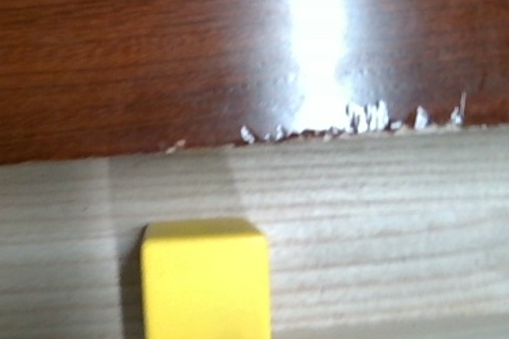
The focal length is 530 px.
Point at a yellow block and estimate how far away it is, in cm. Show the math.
Position in the image: (204, 266)
Edges: (144, 293), (269, 285)
Span in pixels = √((269 − 144)² + (293 − 285)²) = 125 px
True span ≈ 5.0 cm
Depth = focal length × true span / span in pixels = 530 × 5.0 / 125 = 21.2 cm
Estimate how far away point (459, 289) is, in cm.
26.7
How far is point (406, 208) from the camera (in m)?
0.26
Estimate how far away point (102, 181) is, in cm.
24.9
